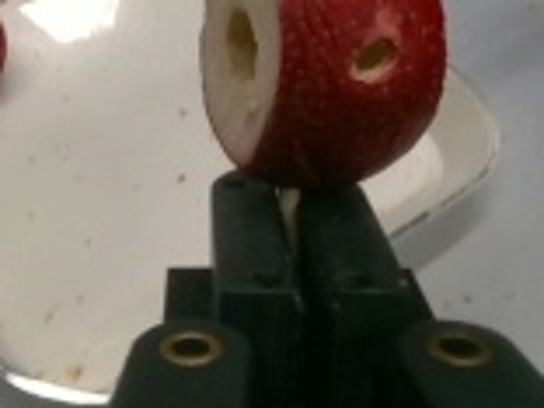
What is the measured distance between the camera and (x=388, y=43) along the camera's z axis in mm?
82

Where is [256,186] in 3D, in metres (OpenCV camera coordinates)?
(-0.002, -0.002, 0.095)

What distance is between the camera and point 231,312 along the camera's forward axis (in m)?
0.08

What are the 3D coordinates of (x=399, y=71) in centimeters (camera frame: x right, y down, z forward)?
(1.3, -1.4, 8.3)

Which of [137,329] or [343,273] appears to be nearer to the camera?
[343,273]

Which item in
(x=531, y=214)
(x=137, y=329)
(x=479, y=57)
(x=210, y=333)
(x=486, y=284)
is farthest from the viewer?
(x=479, y=57)

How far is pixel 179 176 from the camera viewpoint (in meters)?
0.19

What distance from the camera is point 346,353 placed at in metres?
0.07

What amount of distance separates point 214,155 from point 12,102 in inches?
2.20

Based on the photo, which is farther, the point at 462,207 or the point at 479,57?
the point at 479,57

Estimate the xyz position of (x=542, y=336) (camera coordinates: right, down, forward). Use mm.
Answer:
(65, 32, 192)

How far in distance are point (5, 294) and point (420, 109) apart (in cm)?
11.1

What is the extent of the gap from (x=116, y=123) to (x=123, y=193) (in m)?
0.02

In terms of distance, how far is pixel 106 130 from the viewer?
0.20 meters

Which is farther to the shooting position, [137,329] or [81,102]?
[81,102]

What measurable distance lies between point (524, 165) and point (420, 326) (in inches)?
6.69

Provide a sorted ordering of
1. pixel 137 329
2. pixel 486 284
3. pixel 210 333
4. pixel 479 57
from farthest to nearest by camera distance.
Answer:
pixel 479 57
pixel 486 284
pixel 137 329
pixel 210 333

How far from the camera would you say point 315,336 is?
8.1cm

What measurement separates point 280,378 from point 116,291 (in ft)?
0.32

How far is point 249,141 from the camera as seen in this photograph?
9.0 cm

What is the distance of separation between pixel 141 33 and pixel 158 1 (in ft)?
0.06

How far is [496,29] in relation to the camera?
0.896ft

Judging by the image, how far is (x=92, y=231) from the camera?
0.18 m
